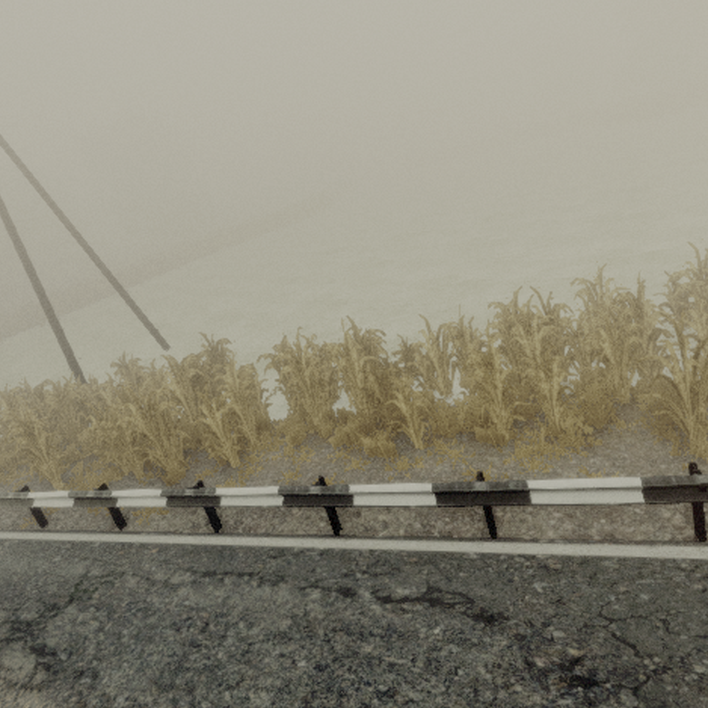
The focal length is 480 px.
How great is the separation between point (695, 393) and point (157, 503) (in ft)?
24.1

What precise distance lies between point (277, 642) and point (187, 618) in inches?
51.3

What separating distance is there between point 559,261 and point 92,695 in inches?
653

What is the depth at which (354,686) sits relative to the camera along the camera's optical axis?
467 cm

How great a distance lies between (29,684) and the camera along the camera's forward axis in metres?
5.49

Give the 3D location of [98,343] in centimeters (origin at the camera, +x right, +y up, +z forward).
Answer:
(-1448, 64, 2623)

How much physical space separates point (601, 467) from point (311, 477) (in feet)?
13.8

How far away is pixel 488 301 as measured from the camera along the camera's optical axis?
597 inches

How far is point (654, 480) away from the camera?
499 centimetres

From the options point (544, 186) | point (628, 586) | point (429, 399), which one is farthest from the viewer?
point (544, 186)

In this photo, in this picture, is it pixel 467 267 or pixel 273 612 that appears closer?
pixel 273 612

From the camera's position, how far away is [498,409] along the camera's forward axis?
7.46 metres

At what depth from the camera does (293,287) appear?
24634 mm

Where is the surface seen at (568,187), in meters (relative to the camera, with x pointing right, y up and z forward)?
(12.42, 9.83, 28.71)

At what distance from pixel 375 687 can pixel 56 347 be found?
3050cm

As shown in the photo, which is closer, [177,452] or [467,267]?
[177,452]

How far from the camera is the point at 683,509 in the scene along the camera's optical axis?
5.84m

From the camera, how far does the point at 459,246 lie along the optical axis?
22947mm

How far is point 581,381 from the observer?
849 centimetres

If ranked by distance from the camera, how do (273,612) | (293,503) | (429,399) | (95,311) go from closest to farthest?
(273,612) → (293,503) → (429,399) → (95,311)

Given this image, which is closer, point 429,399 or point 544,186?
point 429,399
